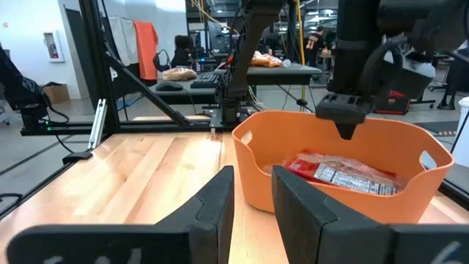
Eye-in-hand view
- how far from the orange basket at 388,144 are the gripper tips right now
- 0.407 m
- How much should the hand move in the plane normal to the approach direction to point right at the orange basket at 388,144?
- 0.266 m to the right; 0.109 m down
